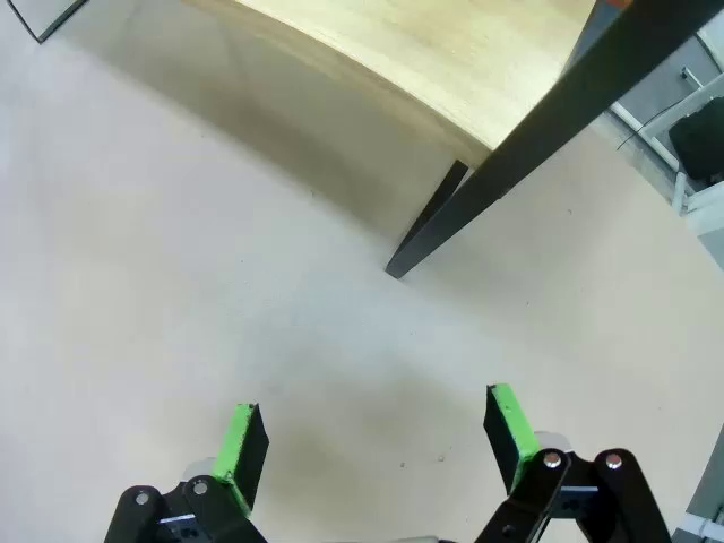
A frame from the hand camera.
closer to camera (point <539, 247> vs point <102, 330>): point <102, 330>
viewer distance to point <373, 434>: 24.6 cm
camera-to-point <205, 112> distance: 26.4 cm
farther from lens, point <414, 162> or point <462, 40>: point <414, 162>
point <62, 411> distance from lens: 21.8 cm
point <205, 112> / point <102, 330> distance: 16.9 cm
